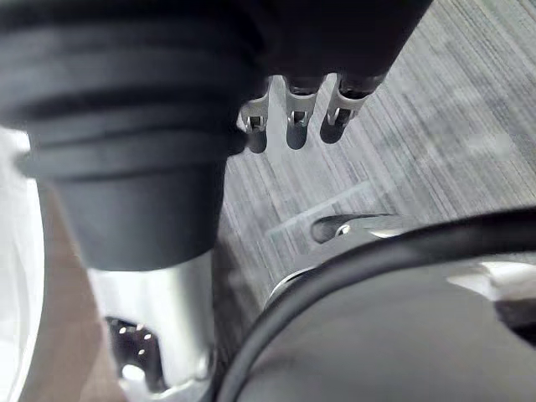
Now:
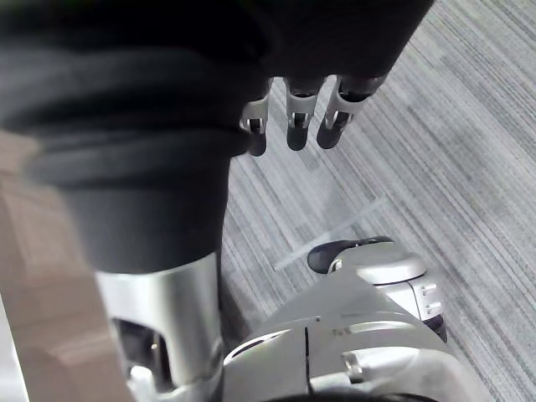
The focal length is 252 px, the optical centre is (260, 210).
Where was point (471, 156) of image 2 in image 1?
[457, 147]
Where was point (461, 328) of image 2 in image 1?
hidden
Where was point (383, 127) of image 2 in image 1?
[377, 114]
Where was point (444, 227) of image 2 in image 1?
[417, 213]
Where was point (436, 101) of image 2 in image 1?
[434, 89]
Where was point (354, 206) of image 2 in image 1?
[338, 187]
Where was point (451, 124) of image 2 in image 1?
[444, 114]
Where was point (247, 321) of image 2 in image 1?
[237, 275]
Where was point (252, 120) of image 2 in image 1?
on the gripper
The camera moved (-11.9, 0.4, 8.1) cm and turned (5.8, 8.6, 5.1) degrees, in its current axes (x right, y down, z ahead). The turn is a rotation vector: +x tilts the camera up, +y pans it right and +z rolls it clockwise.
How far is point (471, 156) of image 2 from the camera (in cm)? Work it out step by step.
In image 1: (457, 147)
Lens distortion: small
Without the rotation = (457, 147) rotated by (-5.8, -8.6, -5.1) degrees = (394, 164)
Shift in x = 394 − 471 = -77 px
Pixels from centre = 394 − 260 = 134 px
Depth = (focal length × move right − pixels from centre × move ahead) / shift = (252 × (-11.9) − 134 × 8.1) / (-77) = (-2998.8 − 1085.4) / (-77) = -4084.2 / (-77) = 53.0 cm
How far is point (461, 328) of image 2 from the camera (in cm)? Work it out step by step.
In image 1: hidden, so can't triangulate
Estimated depth ≈ 48.6 cm
